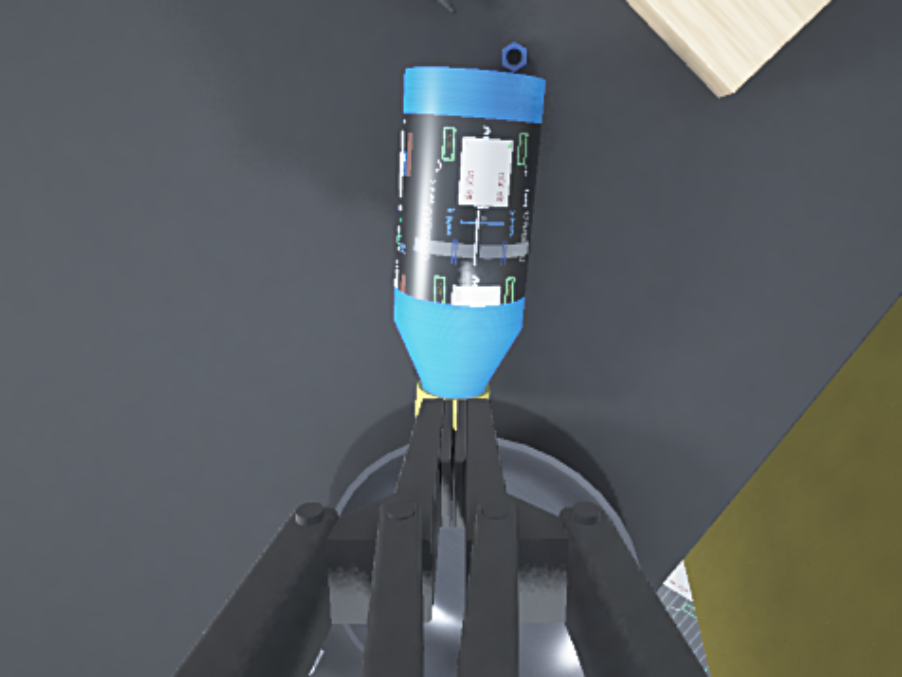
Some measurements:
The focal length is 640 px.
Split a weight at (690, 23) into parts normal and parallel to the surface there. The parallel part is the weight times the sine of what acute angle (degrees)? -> 0
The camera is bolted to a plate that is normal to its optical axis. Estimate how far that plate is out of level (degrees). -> 21
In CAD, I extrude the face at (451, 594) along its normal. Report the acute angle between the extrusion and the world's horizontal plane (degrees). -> 89
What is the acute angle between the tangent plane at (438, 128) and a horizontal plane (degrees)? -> 17
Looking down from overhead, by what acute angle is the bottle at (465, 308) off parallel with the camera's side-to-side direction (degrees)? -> 86
